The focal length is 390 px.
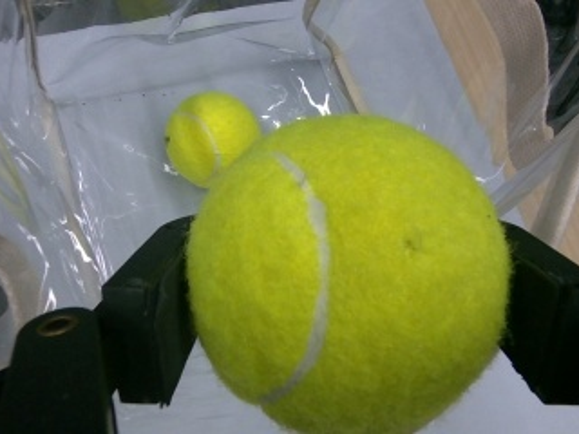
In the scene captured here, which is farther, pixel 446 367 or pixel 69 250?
pixel 69 250

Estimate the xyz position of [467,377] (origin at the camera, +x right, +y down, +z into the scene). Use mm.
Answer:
(31, 27, 66)

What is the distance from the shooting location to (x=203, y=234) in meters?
0.08

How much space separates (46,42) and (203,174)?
181 millimetres

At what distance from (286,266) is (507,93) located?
192mm

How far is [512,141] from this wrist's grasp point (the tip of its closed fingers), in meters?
0.13

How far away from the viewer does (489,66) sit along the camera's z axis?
1.274 ft

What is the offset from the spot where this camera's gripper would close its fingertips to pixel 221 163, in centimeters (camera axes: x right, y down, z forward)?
(-5.6, -4.3, 14.4)

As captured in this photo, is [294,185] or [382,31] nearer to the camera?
[294,185]

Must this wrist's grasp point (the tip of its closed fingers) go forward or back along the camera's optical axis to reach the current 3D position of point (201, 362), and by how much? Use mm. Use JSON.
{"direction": "forward", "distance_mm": 161}

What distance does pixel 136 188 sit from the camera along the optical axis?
299 mm

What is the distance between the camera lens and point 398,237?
6.4 centimetres

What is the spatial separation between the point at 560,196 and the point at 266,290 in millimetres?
92

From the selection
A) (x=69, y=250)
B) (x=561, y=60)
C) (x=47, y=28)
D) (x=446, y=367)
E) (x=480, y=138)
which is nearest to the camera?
(x=446, y=367)

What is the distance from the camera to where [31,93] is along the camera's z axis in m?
0.30

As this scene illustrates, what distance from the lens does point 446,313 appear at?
0.06m

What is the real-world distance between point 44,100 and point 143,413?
0.24m

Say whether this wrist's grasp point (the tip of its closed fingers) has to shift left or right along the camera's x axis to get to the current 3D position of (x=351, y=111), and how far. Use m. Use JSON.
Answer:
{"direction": "right", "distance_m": 0.043}

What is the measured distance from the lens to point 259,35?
1.075 feet

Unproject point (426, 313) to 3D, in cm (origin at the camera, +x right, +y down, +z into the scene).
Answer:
(2.2, 1.5, 6.1)

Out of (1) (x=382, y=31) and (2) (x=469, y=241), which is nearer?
(2) (x=469, y=241)

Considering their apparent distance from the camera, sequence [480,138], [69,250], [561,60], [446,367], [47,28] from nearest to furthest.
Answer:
[446,367], [69,250], [47,28], [480,138], [561,60]

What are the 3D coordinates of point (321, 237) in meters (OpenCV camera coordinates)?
(0.005, 0.003, 0.065)

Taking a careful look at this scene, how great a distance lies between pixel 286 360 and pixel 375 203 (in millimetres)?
30

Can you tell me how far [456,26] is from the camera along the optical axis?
39.3 cm

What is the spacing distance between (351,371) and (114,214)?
0.884 feet

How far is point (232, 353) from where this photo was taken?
6.8 cm
